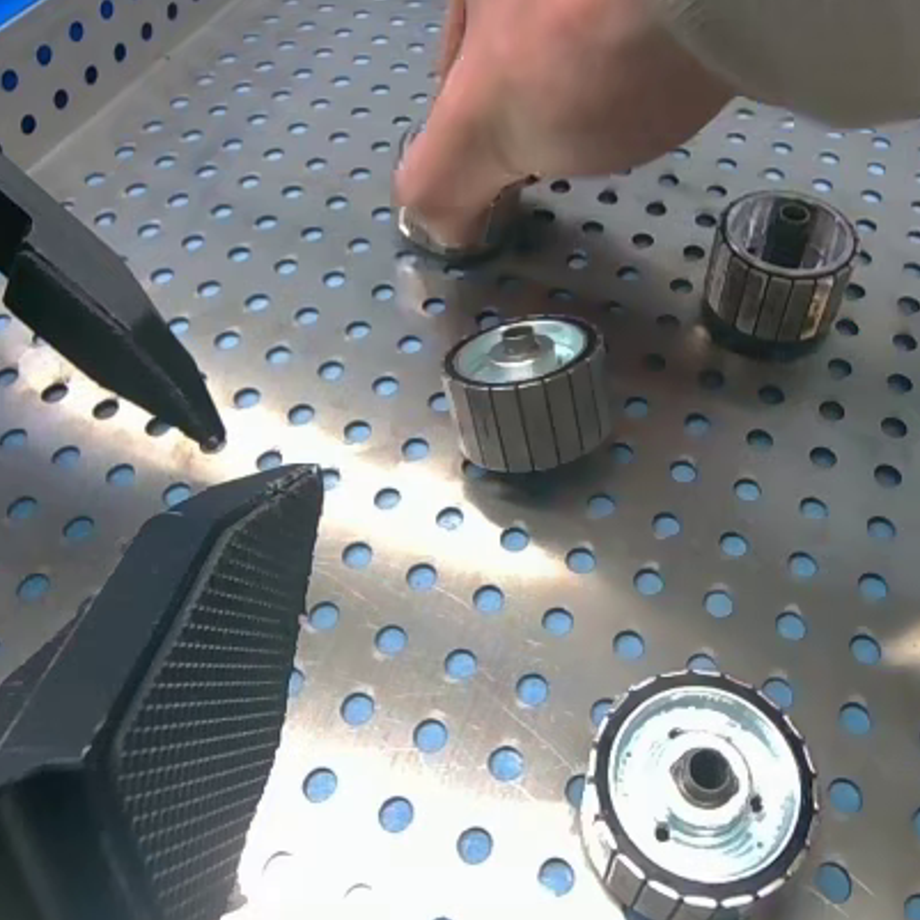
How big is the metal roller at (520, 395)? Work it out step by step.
Physical size ≈ 3.5 cm
Opposite edges: (450, 403), (605, 386)
Size in the image = √((605 − 450)² + (403 − 386)²) = 156 px
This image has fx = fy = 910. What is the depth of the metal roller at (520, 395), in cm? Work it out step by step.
Distance from the camera = focal length × physical size / size in the image = 910 × 3.5 / 156 = 20.4 cm
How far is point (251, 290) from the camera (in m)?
0.259
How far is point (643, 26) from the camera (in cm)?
15.6
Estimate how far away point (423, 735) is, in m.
0.181
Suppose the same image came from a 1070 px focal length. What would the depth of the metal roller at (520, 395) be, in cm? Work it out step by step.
Distance from the camera = focal length × physical size / size in the image = 1070 × 3.5 / 156 = 24.0 cm
